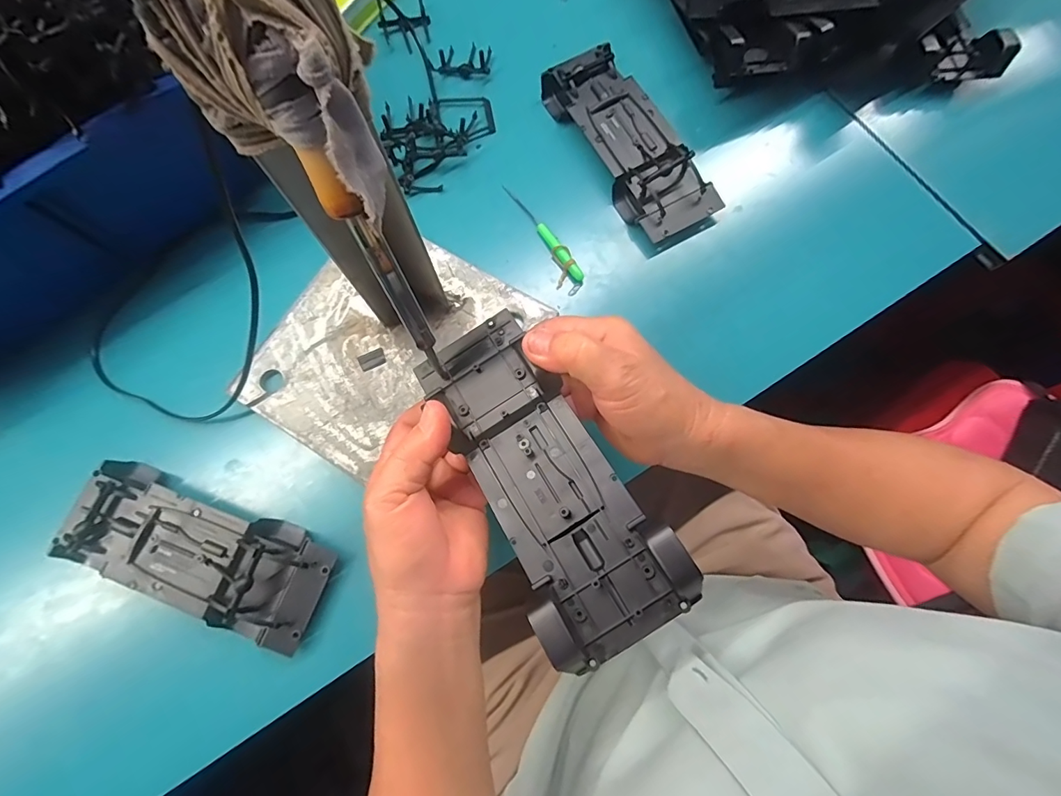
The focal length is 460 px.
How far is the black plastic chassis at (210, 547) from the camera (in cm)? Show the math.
Edge pixels: (78, 498), (317, 605)
Actual span ~ 18.6 cm
Span in the image = sqrt((317 - 78)**2 + (605 - 498)**2) = 262 px
Distance = focal length * actual span / span in the image = 460 * 18.6 / 262 = 32.7 cm
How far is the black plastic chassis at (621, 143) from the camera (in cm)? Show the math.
Edge pixels: (569, 59), (687, 229)
Actual span ~ 18.3 cm
Span in the image = sqrt((687 - 569)**2 + (229 - 59)**2) = 207 px
Distance = focal length * actual span / span in the image = 460 * 18.3 / 207 = 40.7 cm
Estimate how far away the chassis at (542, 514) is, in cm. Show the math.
Edge pixels: (454, 342), (640, 640)
Actual span ~ 19.2 cm
Span in the image = sqrt((640 - 454)**2 + (640 - 342)**2) = 351 px
Distance = focal length * actual span / span in the image = 460 * 19.2 / 351 = 25.2 cm
